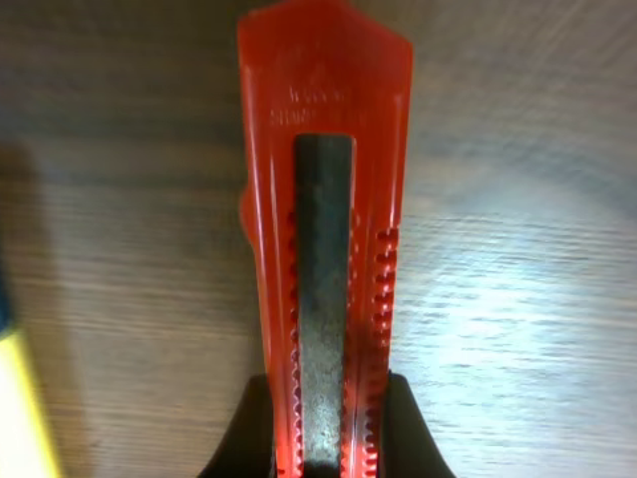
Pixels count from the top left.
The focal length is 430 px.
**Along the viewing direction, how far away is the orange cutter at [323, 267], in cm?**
7.3 centimetres

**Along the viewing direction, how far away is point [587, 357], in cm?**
11.2 centimetres

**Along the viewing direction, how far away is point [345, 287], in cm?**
7.4 centimetres

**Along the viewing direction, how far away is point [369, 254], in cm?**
7.1 centimetres

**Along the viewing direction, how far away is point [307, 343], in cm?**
7.9 centimetres

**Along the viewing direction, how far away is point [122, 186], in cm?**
9.6 centimetres

